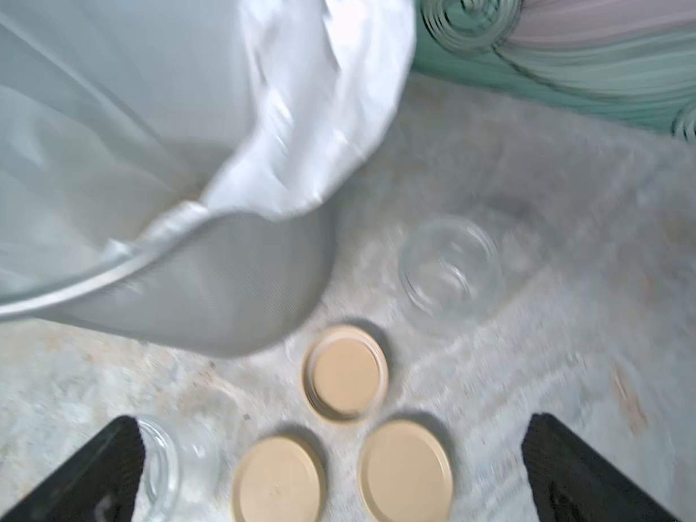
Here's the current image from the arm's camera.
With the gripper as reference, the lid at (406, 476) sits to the right.
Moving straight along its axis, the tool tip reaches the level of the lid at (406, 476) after 14.5 centimeters.
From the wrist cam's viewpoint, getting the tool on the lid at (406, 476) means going down.
